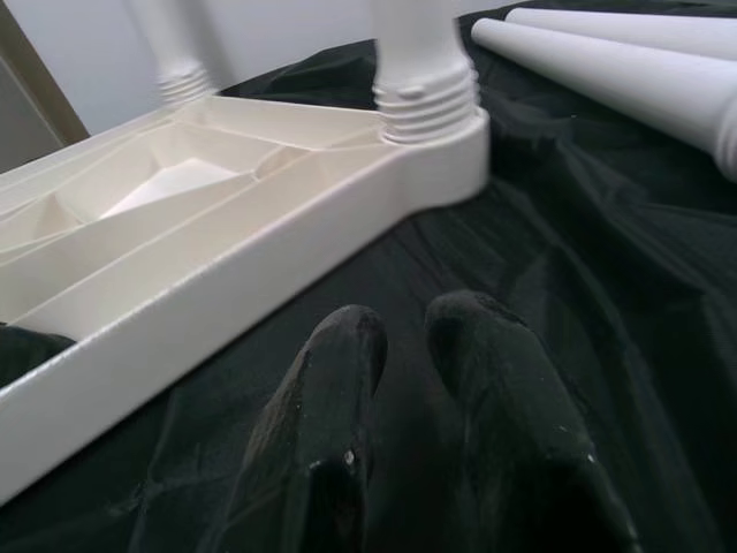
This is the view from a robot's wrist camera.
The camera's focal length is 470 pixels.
Q1. Find the depth of point (161, 456).
1. 14 centimetres
2. 19 centimetres
3. 38 centimetres
4. 27 centimetres
A1. 1.

Q2. Tell me which of point (449, 68) and point (158, 17) sits nearer to the lens.
1. point (158, 17)
2. point (449, 68)
A2. 2.

Q3. From the camera's point of view, is point (301, 241) more than 8.9 centimetres away?
1. Yes
2. No
A3. 1.

